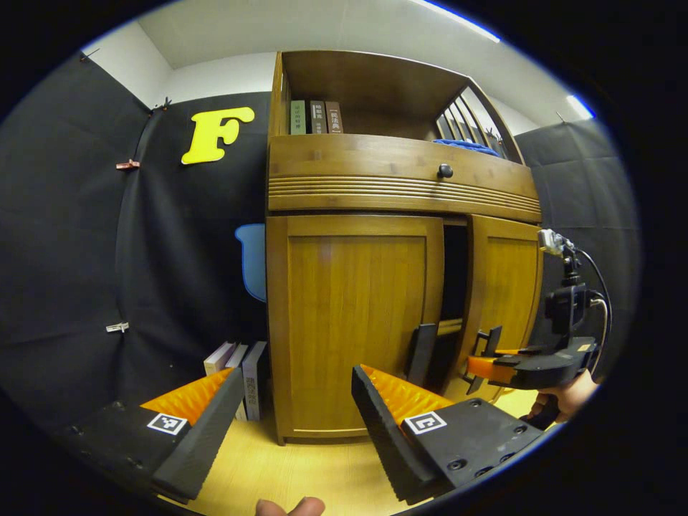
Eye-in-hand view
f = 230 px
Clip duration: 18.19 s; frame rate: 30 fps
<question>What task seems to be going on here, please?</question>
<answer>Opening or closing a cabinet door with grippers</answer>
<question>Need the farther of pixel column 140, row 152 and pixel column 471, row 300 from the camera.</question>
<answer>pixel column 140, row 152</answer>
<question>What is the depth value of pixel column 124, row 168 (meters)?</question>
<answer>about 0.508 m</answer>
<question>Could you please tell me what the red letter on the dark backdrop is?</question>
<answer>The letter is an F, but it is yellow rather than red.</answer>
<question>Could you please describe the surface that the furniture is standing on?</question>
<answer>It stands on a light, yellowish wood-look surface.</answer>
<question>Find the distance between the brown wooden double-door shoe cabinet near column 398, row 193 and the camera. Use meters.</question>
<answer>about 0.338 m</answer>
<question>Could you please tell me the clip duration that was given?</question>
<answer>18.19 s</answer>
